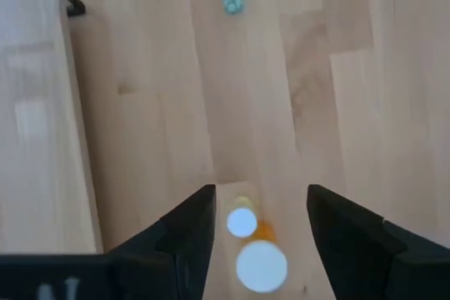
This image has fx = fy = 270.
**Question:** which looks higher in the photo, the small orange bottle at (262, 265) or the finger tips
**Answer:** the finger tips

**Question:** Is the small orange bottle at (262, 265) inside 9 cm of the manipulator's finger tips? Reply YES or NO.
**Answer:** NO

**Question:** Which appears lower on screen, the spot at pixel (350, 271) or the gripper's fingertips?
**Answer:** the spot at pixel (350, 271)

